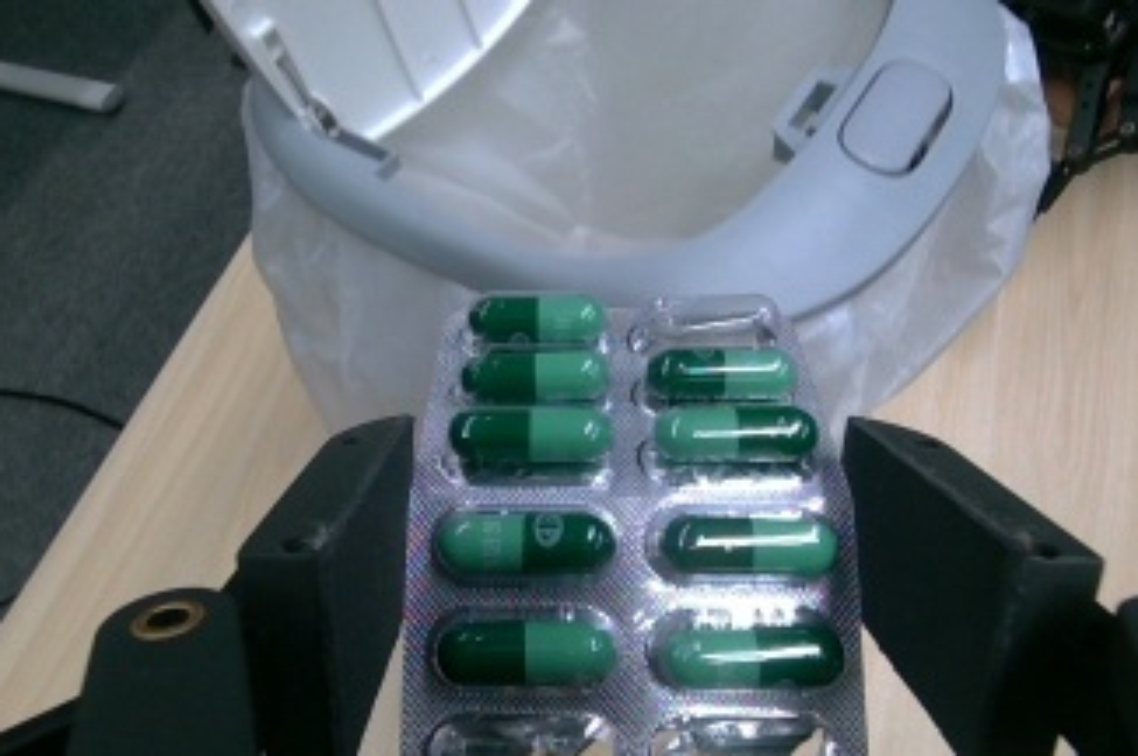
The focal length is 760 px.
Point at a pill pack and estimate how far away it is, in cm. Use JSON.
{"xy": [632, 561], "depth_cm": 8.2}
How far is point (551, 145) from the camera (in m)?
0.310
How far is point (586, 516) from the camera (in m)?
0.081
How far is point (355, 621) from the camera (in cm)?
7.1
